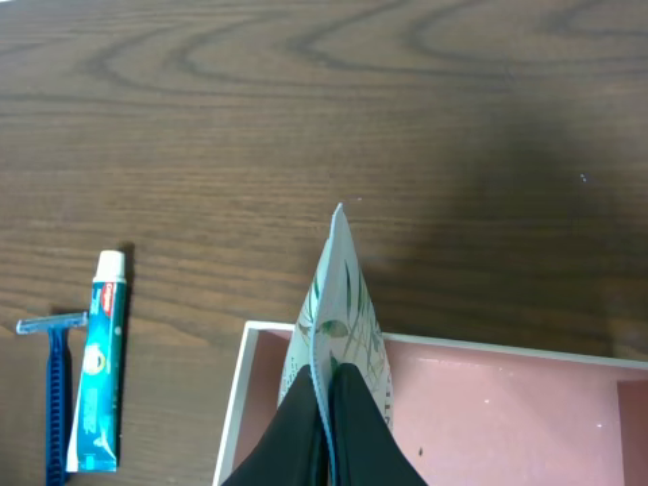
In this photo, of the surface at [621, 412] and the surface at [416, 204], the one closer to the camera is the surface at [621, 412].
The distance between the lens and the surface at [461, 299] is 10.8 inches.
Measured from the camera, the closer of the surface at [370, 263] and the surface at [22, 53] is the surface at [370, 263].
